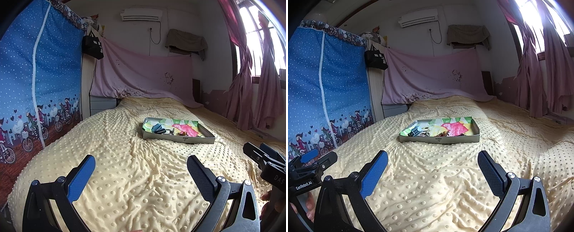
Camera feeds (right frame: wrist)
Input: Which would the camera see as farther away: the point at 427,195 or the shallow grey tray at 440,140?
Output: shallow grey tray at 440,140
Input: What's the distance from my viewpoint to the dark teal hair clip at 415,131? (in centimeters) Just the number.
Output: 47.5
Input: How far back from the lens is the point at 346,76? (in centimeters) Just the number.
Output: 83.1
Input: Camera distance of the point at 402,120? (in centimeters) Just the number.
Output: 76.2
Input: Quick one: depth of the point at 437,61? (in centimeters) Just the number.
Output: 174.8
